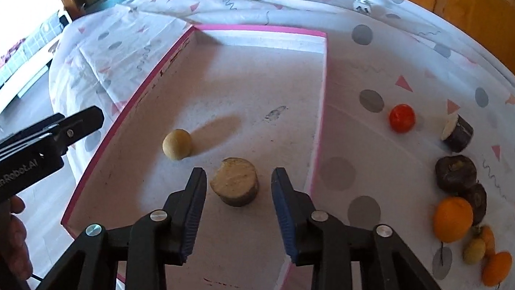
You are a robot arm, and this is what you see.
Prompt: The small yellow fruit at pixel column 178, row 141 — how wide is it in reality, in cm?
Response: 2.6 centimeters

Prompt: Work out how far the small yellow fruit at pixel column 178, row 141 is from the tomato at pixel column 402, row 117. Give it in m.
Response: 0.207 meters

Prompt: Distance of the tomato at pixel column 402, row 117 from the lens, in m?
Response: 0.167 meters

